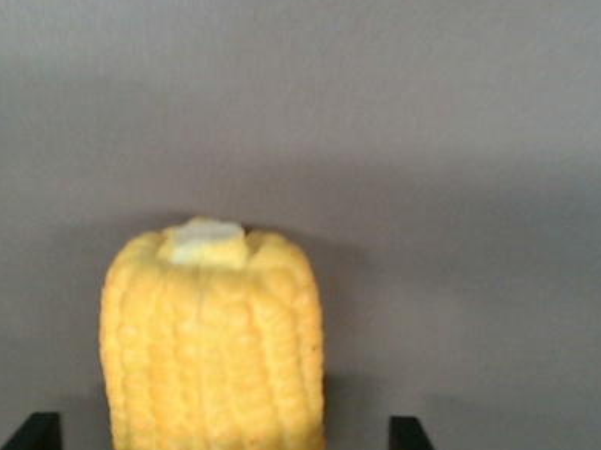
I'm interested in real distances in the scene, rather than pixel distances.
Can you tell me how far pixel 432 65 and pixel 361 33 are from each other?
19 millimetres

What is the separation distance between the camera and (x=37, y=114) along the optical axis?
148 mm

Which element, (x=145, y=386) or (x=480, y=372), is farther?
(x=480, y=372)

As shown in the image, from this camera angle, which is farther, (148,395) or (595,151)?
(595,151)

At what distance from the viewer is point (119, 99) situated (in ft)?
0.483

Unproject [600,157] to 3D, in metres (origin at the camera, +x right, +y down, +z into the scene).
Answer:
(0.074, -0.017, 0.150)

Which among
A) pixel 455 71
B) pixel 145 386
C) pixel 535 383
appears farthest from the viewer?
pixel 535 383

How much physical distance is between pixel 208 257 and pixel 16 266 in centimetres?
6.7

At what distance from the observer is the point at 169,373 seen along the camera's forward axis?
0.121 metres

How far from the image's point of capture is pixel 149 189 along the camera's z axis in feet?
0.502

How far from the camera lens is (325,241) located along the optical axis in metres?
0.156

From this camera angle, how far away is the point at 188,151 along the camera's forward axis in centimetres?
15.0

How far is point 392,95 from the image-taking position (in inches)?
5.78

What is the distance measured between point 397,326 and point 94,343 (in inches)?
3.30

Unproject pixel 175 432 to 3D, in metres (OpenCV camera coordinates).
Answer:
(-0.026, 0.044, 0.124)

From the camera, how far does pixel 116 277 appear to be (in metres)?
0.127

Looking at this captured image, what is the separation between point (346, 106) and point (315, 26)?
0.067ft
